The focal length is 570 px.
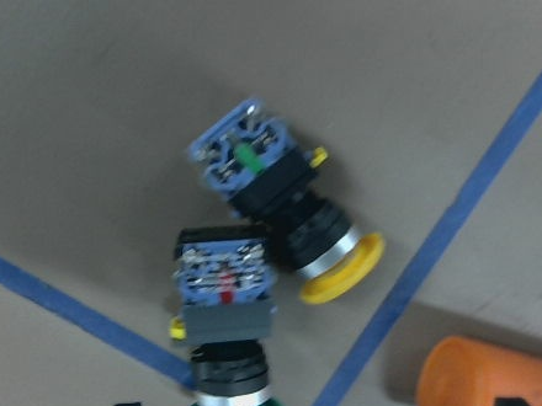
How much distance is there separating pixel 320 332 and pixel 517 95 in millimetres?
128

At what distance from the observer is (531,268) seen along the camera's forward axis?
9.74 inches

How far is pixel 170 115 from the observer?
22.2 centimetres

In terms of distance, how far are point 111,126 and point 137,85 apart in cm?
1.9

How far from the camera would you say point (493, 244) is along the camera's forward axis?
24.4 centimetres

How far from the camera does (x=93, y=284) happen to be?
0.750 feet

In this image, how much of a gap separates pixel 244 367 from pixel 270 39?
0.124 m

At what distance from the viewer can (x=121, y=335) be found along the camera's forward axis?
233mm

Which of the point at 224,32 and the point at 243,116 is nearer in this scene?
the point at 243,116

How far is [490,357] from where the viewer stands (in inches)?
8.74

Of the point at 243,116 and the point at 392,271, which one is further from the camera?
the point at 392,271

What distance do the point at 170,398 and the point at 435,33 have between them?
0.184m

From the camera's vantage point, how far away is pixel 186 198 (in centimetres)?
22.8

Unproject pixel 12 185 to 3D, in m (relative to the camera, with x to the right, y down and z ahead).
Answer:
(-0.099, -0.007, 0.219)

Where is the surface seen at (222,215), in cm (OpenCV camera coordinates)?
(-2.0, 0.5, 23.1)

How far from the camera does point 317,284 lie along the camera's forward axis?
0.695 feet

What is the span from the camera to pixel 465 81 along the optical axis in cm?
23.2

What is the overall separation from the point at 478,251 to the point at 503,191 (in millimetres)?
27

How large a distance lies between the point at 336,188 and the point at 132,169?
8.2cm

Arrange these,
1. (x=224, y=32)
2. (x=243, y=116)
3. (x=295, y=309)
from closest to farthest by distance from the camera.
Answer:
(x=243, y=116) → (x=224, y=32) → (x=295, y=309)

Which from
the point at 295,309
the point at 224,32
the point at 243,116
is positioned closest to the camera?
the point at 243,116

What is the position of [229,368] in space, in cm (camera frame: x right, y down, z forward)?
(-1.5, 6.1, 20.9)

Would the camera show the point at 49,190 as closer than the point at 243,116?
No
